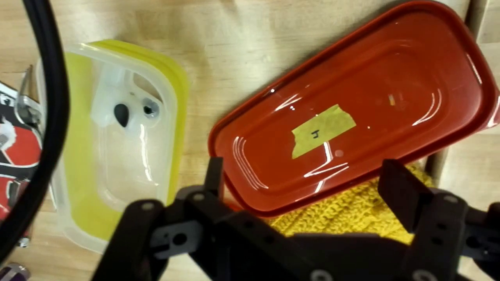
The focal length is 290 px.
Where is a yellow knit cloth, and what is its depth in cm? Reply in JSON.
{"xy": [354, 211], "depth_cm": 27.0}
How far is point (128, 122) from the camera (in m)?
0.262
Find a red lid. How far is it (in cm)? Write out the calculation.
Location: (393, 94)
Endpoints: (323, 51), (377, 172)
Apparent size = sqrt((377 - 323)**2 + (172 - 51)**2) = 133 px
True size ~ 11.4 cm
Distance = focal length * true size / apparent size = 290 * 11.4 / 133 = 24.9 cm
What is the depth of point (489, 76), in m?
0.203
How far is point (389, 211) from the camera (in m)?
0.259
